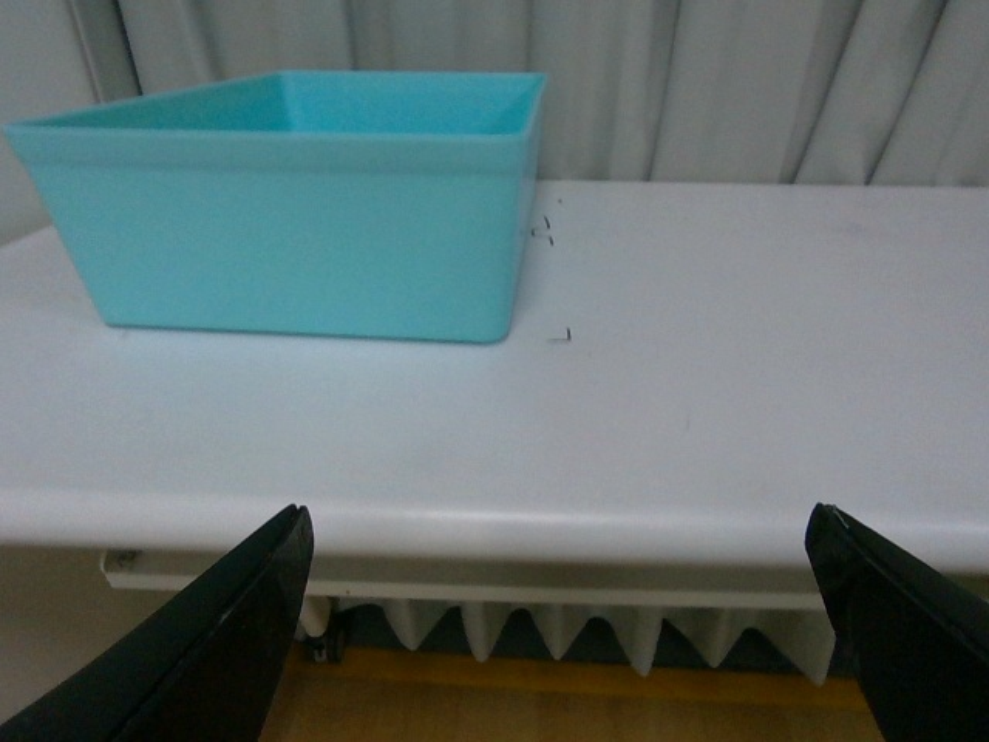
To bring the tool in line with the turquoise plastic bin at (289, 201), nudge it left.
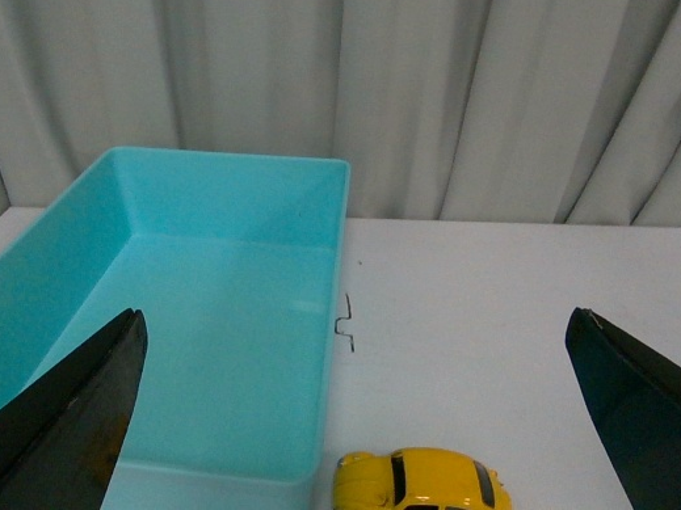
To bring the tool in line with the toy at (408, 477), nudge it right.
